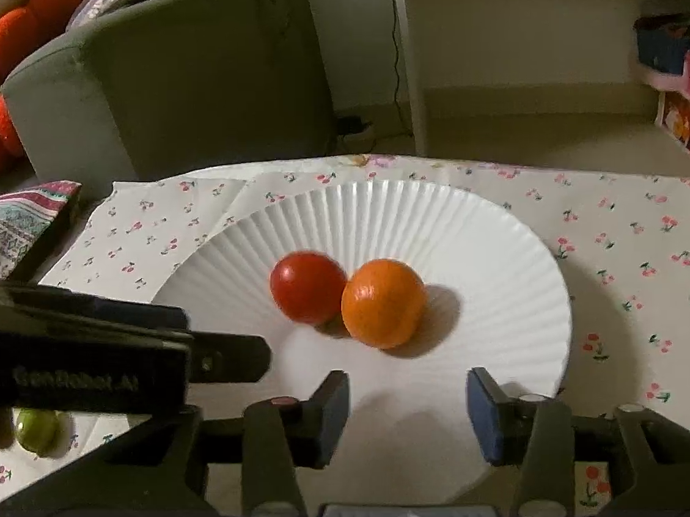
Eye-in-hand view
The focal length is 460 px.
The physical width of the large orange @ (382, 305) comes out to 3.6 centimetres.
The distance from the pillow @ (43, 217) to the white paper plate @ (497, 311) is 46.1 centimetres.
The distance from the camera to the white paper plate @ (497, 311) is 20.3 centimetres.
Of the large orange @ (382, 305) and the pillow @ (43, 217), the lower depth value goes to the large orange.
